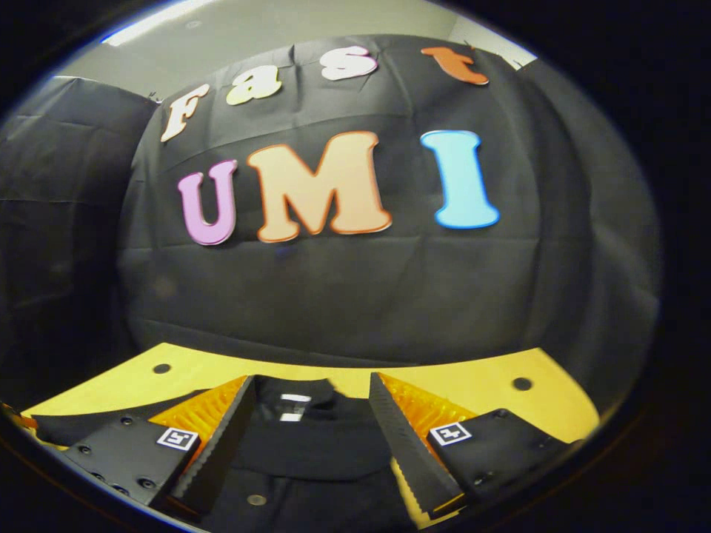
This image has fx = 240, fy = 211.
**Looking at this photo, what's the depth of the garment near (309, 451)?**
0.212 m

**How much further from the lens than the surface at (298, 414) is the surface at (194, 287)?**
0.364 m

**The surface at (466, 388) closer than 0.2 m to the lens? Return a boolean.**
False

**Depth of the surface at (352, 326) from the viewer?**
0.595 m

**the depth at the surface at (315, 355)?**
0.614 m

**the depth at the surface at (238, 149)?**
0.607 m

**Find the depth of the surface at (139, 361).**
0.394 m

